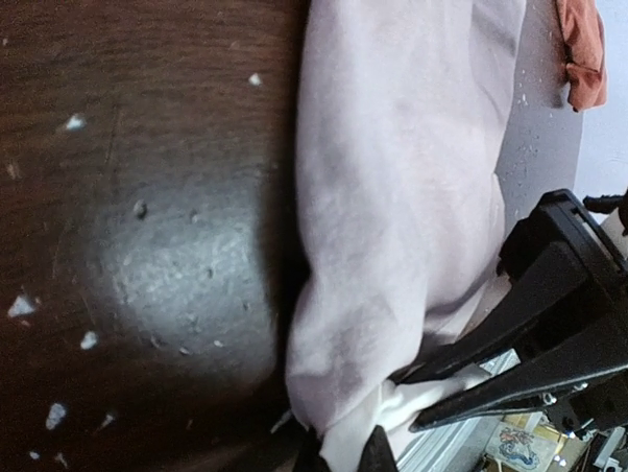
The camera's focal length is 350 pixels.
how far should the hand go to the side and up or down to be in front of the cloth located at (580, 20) right by 20.6 centimetres / up by 19.1 centimetres
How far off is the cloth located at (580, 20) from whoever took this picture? 21.2 centimetres
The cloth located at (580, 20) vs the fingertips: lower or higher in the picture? higher
